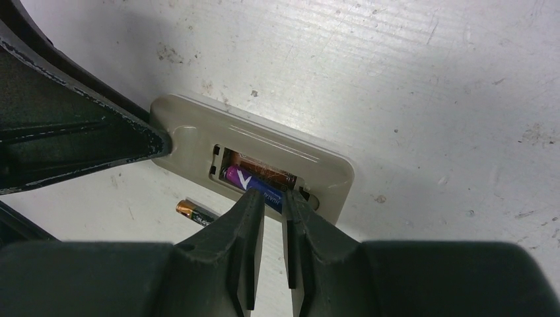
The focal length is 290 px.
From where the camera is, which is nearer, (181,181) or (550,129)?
(550,129)

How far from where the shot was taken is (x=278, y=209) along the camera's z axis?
6.25 inches

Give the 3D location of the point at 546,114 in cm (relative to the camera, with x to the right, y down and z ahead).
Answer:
(11.6, -1.9, 12.2)

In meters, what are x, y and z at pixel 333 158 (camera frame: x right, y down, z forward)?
(0.030, 0.000, 0.155)

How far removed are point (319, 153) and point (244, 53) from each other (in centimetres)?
7.2

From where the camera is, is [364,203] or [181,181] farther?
[181,181]

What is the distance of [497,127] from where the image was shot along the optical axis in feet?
0.426

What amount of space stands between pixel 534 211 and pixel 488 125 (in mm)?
47

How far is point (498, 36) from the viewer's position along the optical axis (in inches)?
4.76

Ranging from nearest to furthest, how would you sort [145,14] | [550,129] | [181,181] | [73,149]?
[550,129]
[73,149]
[145,14]
[181,181]

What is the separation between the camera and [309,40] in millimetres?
150

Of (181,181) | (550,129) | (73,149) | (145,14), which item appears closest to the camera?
(550,129)

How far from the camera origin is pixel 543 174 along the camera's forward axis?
12.8 centimetres

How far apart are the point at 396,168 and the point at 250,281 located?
9.4 cm

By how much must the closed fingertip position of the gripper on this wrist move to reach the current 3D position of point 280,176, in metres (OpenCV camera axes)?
(0.005, -0.008, 0.011)

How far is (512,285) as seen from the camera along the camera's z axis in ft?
0.101

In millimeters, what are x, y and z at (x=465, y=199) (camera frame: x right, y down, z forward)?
(95, 21, 143)

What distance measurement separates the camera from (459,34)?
0.126 meters

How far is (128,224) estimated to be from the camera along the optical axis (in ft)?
0.815

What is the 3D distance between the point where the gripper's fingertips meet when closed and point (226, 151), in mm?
39

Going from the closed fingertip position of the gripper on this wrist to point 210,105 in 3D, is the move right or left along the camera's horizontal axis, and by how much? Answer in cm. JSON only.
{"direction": "left", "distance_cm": 3.8}

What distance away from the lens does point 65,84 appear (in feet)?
0.433

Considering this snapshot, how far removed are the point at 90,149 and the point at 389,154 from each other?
158mm

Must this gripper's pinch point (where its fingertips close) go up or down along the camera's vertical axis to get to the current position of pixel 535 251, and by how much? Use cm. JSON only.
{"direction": "down", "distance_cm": 2.7}

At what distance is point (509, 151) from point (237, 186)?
0.452 ft
